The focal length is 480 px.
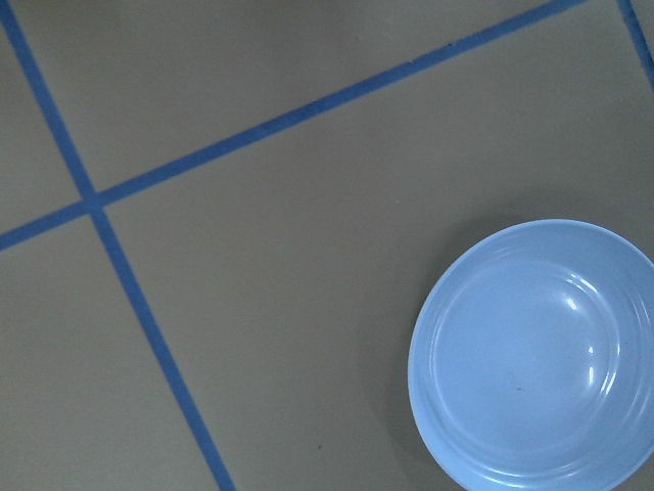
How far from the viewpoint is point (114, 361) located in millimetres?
290

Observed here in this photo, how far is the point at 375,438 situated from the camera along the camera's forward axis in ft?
1.017

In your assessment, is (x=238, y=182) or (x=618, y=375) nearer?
(x=238, y=182)

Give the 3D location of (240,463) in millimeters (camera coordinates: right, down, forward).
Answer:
(-55, 137, 302)

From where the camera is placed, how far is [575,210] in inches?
12.34

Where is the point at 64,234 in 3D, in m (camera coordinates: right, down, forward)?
(-0.156, -0.008, 0.282)

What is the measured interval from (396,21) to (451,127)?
0.073m

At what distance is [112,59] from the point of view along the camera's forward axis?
279 mm

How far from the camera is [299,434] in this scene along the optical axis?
30.5cm

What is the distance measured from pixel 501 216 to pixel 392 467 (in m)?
0.179

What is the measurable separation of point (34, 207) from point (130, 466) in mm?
169

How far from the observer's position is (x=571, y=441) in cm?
32.1

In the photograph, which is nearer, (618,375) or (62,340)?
(62,340)

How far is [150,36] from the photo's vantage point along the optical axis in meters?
0.281

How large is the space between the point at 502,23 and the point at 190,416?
1.041ft

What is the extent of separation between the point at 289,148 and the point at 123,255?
120 millimetres

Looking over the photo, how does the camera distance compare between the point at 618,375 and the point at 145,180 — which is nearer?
the point at 145,180

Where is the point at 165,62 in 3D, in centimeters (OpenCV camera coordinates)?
(-9.7, -11.0, 28.2)

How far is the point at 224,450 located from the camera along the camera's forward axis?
0.987 feet

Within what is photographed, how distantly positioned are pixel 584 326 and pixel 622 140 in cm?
12.6

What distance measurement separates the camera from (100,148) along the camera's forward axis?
281 mm
